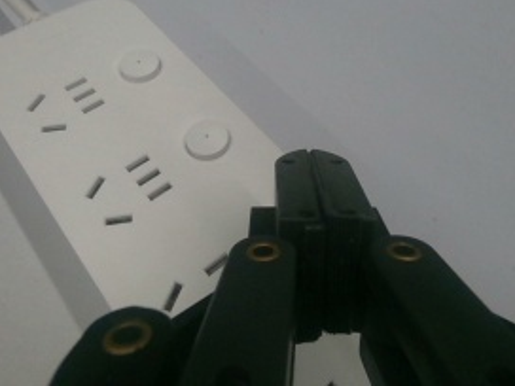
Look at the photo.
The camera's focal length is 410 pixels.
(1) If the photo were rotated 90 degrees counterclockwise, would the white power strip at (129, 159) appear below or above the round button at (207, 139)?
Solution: below
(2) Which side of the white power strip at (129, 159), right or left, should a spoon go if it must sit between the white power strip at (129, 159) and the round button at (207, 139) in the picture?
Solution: right
